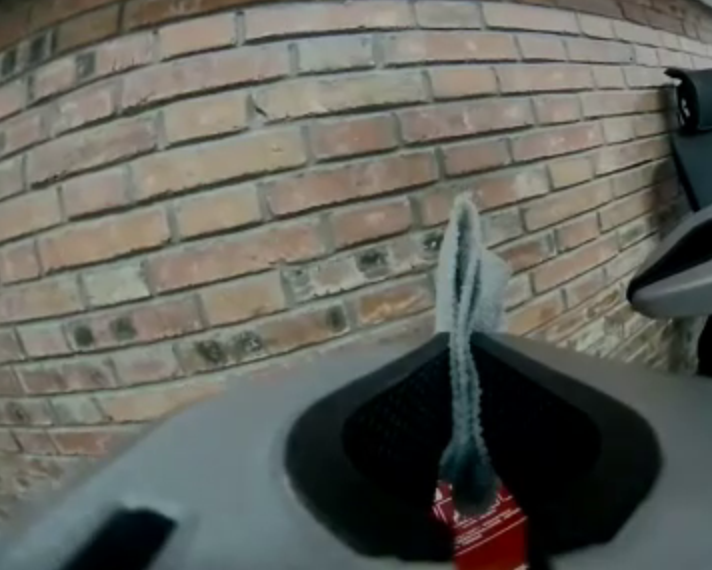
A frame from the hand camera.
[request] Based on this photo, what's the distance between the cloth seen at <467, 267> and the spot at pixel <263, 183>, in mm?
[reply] approx. 343 mm
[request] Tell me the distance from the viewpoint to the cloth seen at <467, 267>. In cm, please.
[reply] approx. 10.1 cm
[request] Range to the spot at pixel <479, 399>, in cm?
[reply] approx. 10.6 cm
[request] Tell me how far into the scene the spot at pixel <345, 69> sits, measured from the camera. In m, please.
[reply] approx. 0.343 m
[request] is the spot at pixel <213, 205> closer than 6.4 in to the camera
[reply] no
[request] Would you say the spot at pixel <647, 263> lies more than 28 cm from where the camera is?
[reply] no
